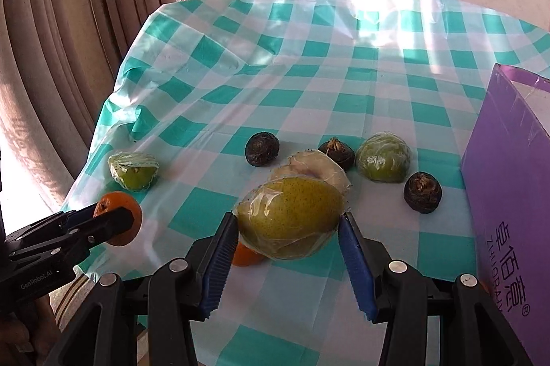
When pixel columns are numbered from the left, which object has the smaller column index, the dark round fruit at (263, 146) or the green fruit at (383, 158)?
the dark round fruit
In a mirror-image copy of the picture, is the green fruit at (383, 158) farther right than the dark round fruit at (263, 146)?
no
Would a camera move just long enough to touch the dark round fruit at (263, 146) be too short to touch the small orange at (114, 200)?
no
